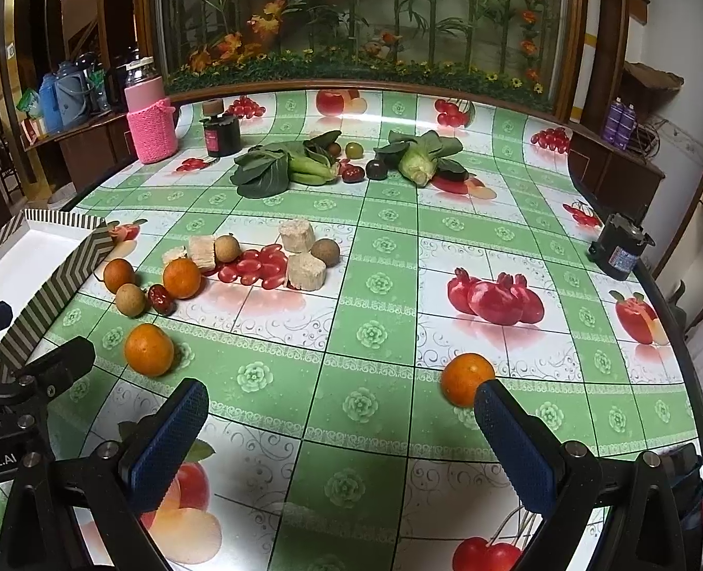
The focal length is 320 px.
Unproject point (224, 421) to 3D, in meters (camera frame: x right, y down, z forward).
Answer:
(-0.073, 0.078, 0.162)

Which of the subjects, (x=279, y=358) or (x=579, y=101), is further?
(x=579, y=101)

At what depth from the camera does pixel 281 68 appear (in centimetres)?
105.1

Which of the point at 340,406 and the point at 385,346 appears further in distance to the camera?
the point at 385,346

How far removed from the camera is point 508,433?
78 millimetres

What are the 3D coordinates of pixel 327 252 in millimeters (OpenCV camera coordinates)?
(-19, -25, 246)

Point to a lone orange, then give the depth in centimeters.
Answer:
(467,379), 16.5 centimeters

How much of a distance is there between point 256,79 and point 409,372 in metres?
1.31

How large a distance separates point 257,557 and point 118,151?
1621mm

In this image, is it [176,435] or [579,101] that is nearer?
[176,435]

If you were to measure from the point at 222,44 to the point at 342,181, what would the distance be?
1141mm

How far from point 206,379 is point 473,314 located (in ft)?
0.64

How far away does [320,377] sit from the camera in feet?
0.62

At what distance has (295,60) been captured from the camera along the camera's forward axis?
104.6 cm

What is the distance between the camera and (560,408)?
0.17 m

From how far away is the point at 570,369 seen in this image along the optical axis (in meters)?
0.19

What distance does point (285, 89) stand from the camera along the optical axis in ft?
3.37

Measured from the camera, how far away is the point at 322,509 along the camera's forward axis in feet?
0.43
